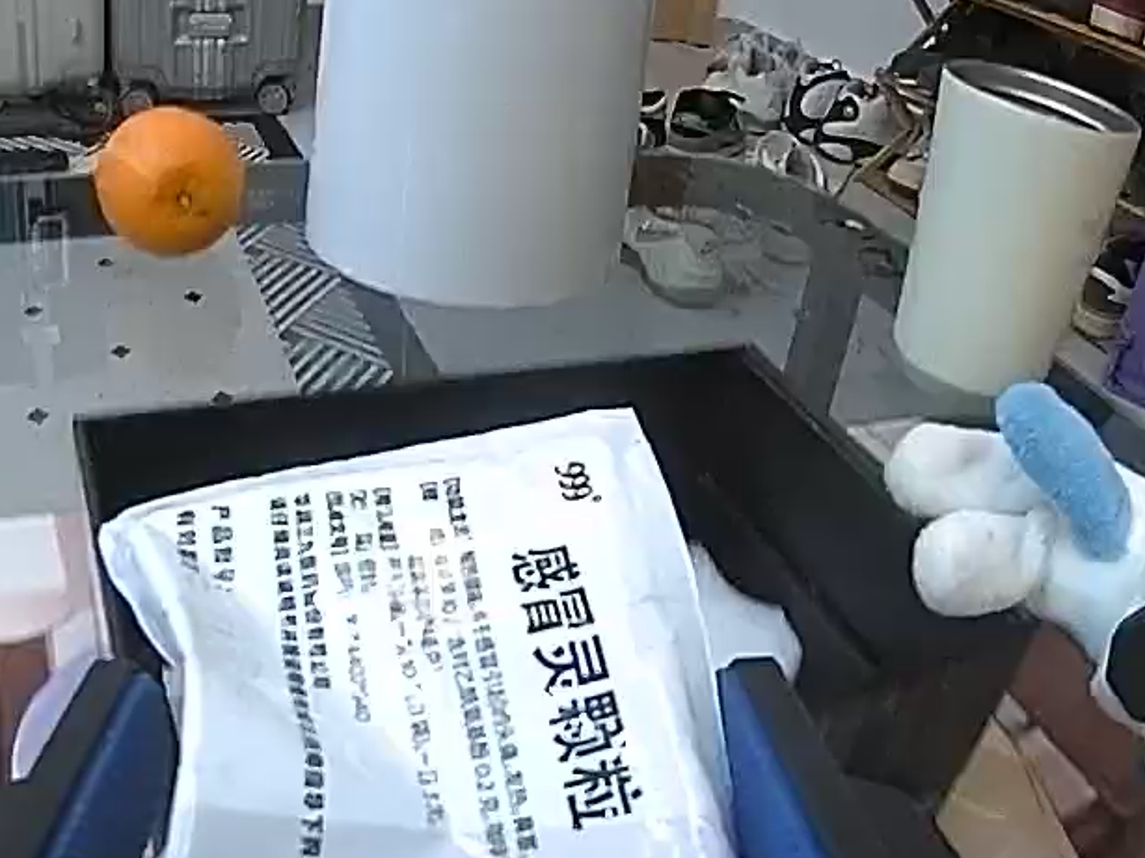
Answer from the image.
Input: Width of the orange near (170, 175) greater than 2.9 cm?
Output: yes
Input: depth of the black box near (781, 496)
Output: 28.8 cm, roughly.
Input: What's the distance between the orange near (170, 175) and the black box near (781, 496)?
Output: About 28.4 cm apart.
